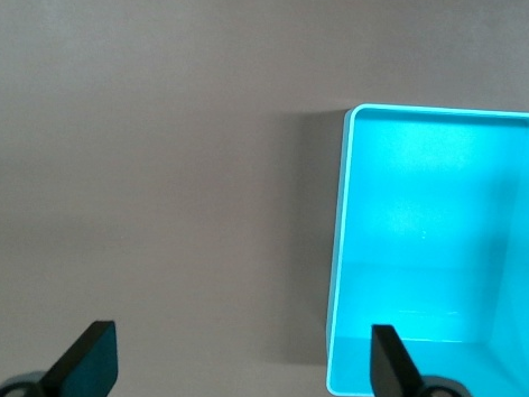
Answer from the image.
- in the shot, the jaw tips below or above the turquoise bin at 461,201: below
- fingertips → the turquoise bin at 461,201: 41.5 cm
